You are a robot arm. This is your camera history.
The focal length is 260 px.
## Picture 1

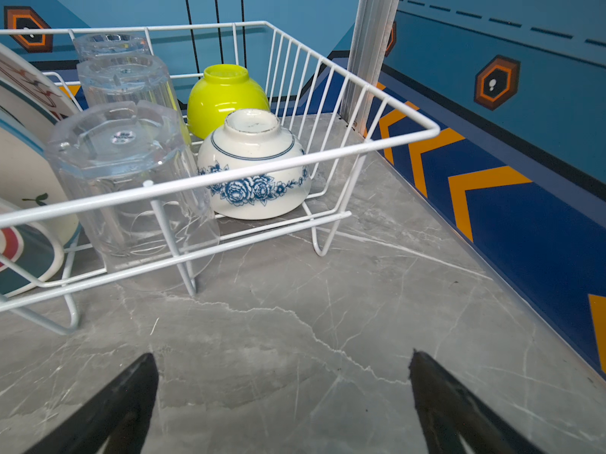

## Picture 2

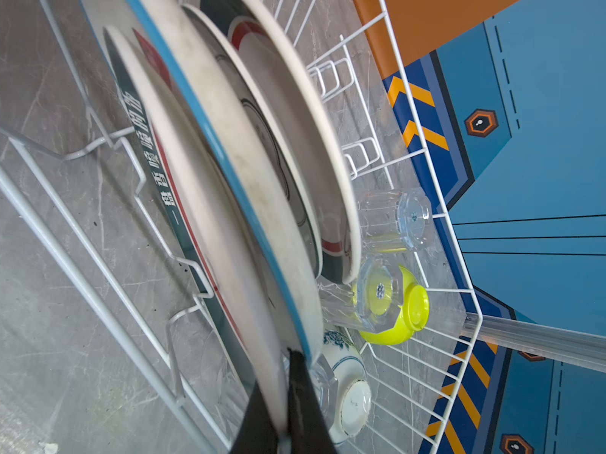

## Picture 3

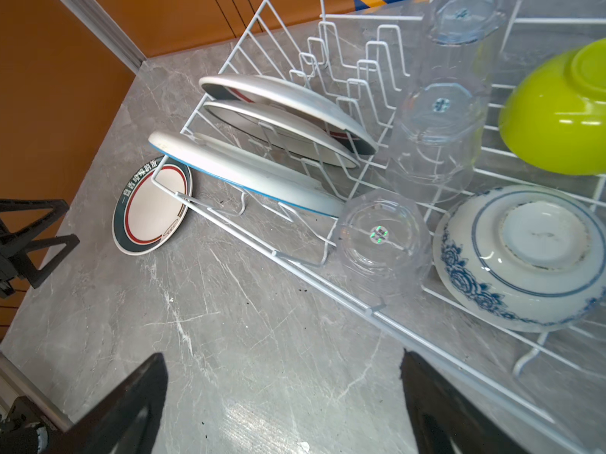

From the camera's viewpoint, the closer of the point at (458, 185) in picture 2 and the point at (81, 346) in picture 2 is the point at (81, 346) in picture 2.
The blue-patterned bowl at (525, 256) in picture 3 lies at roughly nineteen centimetres from the camera.
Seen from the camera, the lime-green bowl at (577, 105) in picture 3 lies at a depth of twenty-one centimetres.
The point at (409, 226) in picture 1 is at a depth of twenty-seven centimetres.
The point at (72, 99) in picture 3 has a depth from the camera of fifty-six centimetres.
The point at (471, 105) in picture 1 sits thirty centimetres from the camera.
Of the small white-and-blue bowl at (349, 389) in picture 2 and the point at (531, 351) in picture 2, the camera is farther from the point at (531, 351) in picture 2.
